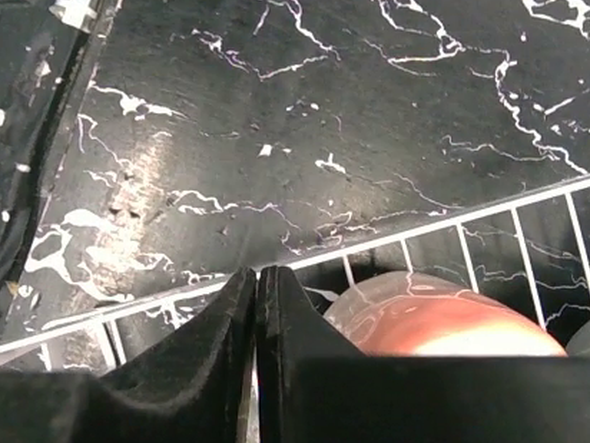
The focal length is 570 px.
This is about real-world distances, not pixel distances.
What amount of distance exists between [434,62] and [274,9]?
89 millimetres

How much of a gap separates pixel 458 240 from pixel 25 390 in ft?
0.93

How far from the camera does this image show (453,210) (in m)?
0.30

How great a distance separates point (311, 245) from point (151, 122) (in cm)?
10.4

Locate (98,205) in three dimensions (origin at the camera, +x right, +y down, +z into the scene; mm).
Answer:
(-101, -8, 287)

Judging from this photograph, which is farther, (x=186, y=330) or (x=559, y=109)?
(x=559, y=109)

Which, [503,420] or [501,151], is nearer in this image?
[503,420]

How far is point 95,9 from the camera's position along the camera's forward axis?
0.948 feet

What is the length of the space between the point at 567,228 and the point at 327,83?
150 millimetres

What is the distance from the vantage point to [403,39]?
29.6cm

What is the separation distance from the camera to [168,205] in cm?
28.9

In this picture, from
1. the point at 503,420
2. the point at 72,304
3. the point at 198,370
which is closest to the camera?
the point at 503,420

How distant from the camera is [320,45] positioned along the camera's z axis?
0.963 feet

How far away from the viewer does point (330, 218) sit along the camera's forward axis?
0.965 feet

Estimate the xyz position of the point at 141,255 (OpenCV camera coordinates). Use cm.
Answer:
(-7.9, 1.8, 28.8)

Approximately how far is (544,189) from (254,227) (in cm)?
15.4

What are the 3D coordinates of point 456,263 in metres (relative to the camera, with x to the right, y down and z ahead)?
(0.085, 0.022, 0.298)

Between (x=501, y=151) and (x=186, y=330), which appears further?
(x=501, y=151)

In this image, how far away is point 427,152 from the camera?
29.7cm

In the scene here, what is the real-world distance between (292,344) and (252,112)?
0.713 ft

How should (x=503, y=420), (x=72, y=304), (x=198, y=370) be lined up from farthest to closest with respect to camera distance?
(x=72, y=304) → (x=198, y=370) → (x=503, y=420)

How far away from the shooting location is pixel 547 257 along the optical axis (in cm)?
30.1

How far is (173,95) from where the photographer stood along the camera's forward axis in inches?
11.39
